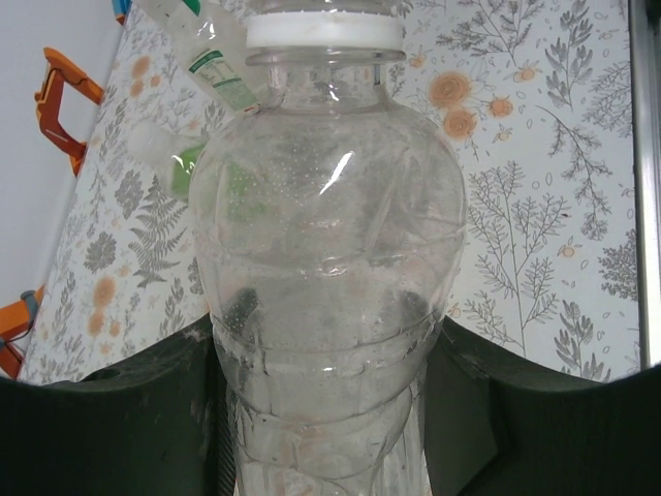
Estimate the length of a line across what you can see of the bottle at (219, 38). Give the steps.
True size ≈ 7.2 cm
Endpoints: (180, 66), (241, 24)
Size in pixels = sqrt((241 - 180)^2 + (66 - 24)^2) = 74 px
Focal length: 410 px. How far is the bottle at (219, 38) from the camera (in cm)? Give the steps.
Depth = focal length * true size / size in pixels = 410 * 7.2 / 74 = 39.9 cm
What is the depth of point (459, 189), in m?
0.365
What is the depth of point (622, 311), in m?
0.292
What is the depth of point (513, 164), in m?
0.353
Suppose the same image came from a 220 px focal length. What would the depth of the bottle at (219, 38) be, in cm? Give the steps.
Depth = focal length * true size / size in pixels = 220 * 7.2 / 74 = 21.4 cm
